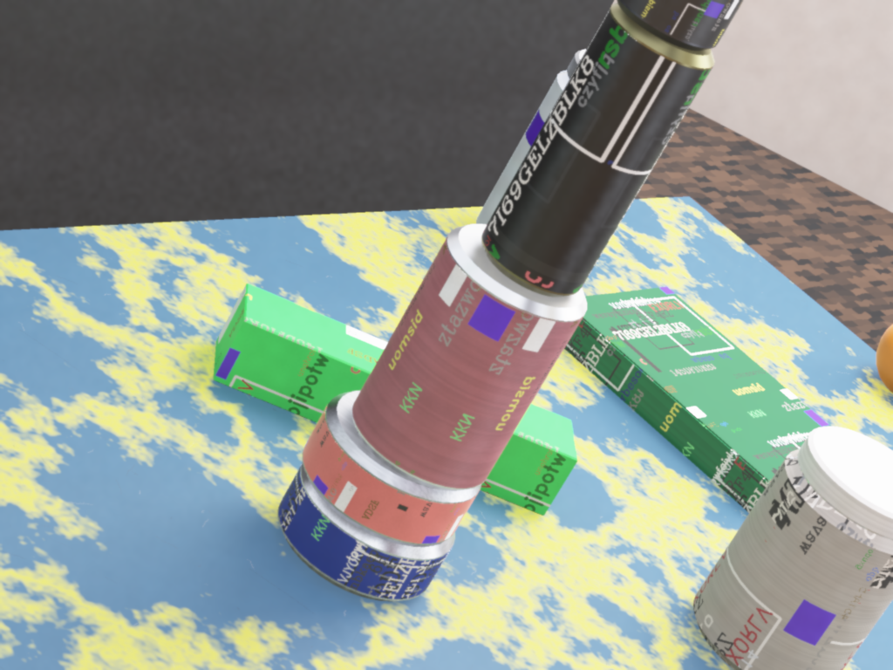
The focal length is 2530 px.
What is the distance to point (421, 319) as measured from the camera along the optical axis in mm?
1176

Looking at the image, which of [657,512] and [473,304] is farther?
[657,512]

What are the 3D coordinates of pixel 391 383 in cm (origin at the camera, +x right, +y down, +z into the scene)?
(-2.6, 2.3, 118.8)

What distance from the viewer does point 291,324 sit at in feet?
4.398

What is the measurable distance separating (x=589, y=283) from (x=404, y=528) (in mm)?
516

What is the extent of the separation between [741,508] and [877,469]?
7.61 inches

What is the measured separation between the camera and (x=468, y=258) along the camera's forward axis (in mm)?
1161

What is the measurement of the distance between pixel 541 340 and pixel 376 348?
217 millimetres

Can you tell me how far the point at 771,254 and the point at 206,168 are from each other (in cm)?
282.2

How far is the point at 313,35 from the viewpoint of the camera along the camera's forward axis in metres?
1.719

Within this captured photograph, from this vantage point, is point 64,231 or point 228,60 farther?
point 228,60

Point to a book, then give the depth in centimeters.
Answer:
(693, 387), 156.6 centimeters

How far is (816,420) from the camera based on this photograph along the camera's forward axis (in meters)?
1.616

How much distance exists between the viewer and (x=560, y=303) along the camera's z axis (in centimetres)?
116.8

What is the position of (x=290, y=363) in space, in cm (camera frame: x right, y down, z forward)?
(-8.2, 1.5, 133.3)

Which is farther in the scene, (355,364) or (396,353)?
(355,364)

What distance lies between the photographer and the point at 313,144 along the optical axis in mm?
1805

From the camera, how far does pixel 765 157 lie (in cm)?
489.2
